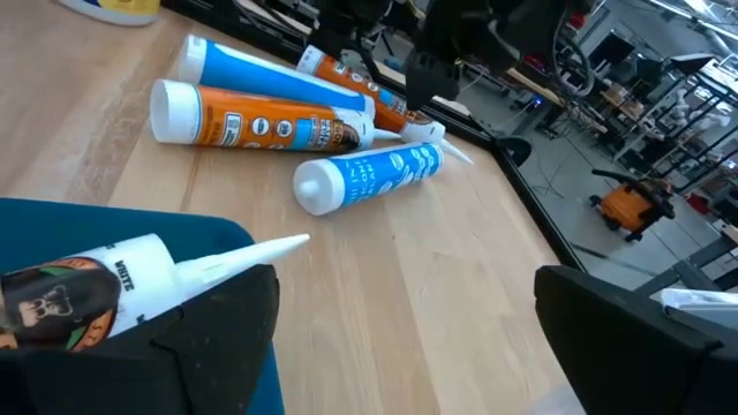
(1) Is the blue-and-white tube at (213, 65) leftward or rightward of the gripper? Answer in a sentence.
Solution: In the photo, the blue-and-white tube at (213, 65) is found to the left of the gripper.
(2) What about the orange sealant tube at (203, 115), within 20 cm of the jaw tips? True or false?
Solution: false
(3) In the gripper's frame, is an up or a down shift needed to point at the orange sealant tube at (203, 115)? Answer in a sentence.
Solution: In the gripper's own frame, pointing straight at the orange sealant tube at (203, 115) requires the gripper to move up.
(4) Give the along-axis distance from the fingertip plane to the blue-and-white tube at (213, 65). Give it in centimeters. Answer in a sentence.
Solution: The remaining forward travel before the fingers are even with the blue-and-white tube at (213, 65) is 28.5 cm.
